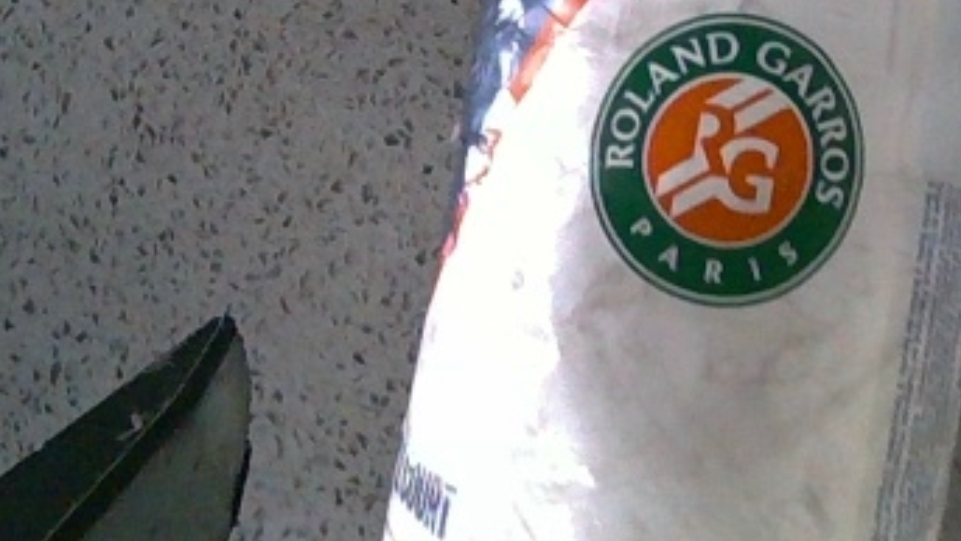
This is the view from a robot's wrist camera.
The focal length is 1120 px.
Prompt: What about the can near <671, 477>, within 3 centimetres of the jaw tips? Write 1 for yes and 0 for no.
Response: 1

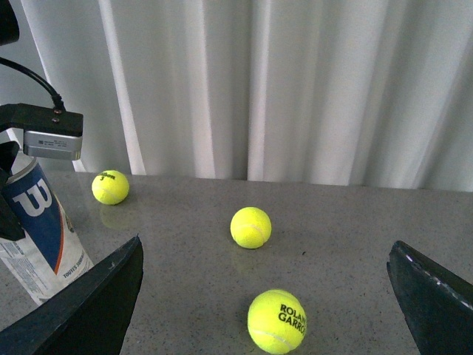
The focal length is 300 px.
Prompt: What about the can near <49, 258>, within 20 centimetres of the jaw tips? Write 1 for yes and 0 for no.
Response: 0

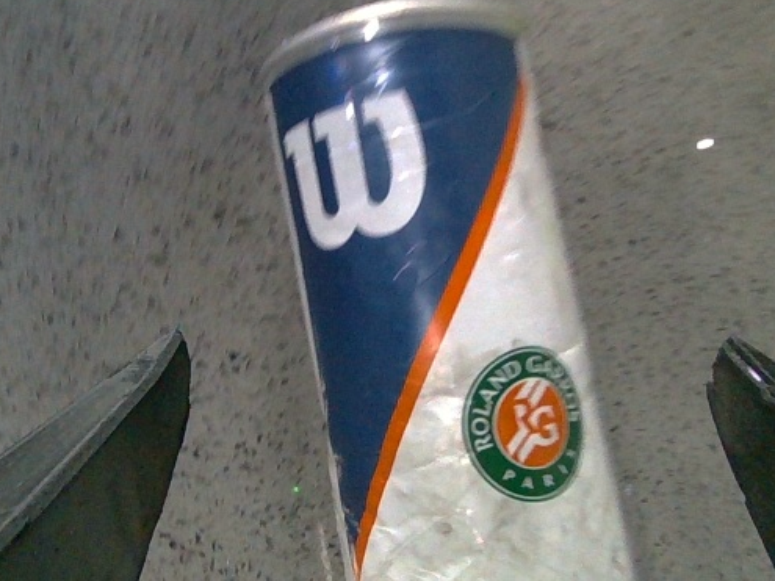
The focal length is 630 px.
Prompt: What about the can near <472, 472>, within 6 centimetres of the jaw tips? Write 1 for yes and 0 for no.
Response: 1

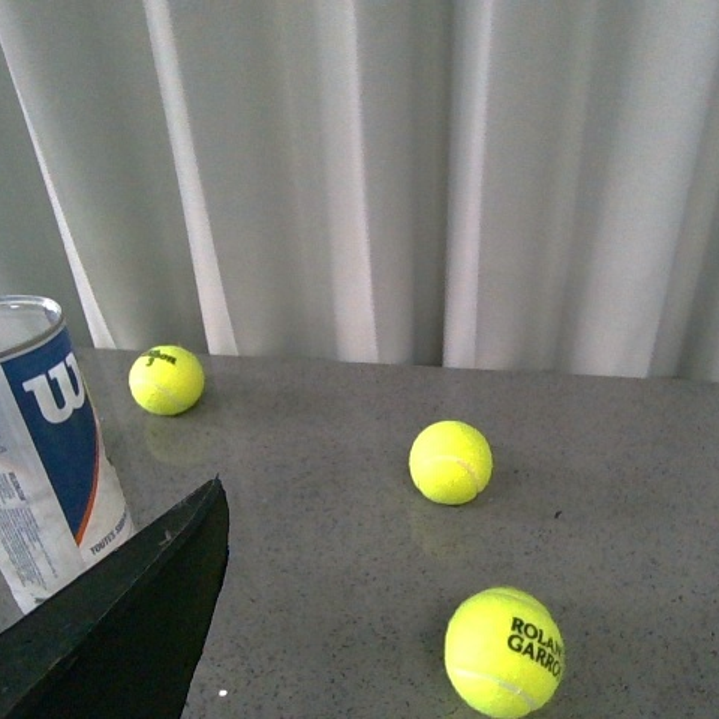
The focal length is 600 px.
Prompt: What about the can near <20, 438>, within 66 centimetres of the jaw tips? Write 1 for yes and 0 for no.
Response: 1

